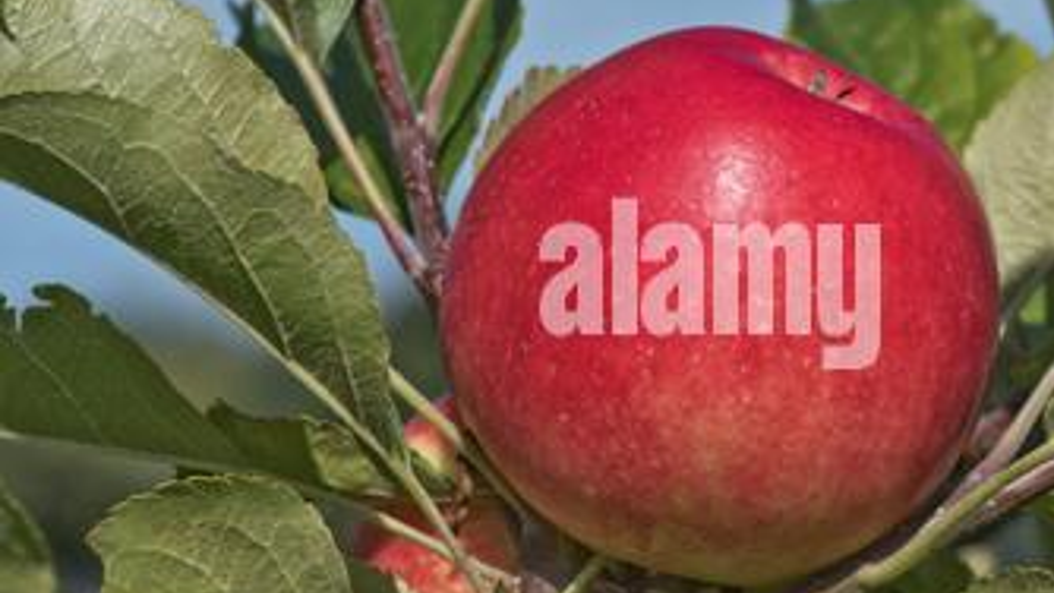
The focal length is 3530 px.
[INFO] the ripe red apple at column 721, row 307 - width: 71 mm
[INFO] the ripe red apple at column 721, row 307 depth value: 452 mm
